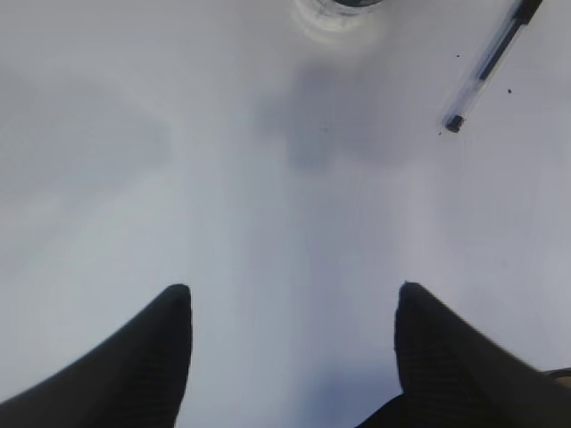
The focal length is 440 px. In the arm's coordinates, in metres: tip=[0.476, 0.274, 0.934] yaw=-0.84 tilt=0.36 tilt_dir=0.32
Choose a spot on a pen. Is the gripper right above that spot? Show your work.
Pen: pixel (508, 37)
Going straight down, the gripper lands at: (253, 238)
Error right in the picture ≈ 0.167 m
Error up in the picture ≈ 0.131 m
Picture right, in the arm's axes = (cos(yaw), sin(yaw)) = (cos(-0.84), sin(-0.84)) = (0.667, -0.745)
Picture up, in the arm's axes = (-sin(yaw), cos(yaw)) = (0.745, 0.667)
Move = error right · picture right + error up · picture up = 0.167 · (0.667, -0.745) + 0.131 · (0.745, 0.667) = (0.209, -0.037) m
Target = tip + move = (0.476, 0.274) + (0.209, -0.037) = (0.685, 0.237) m
Length of the move = √(0.209² + (-0.037)²) = 0.212 m
Lined up (within 0.02 m)? 0.212 ≥ 0.02, so no
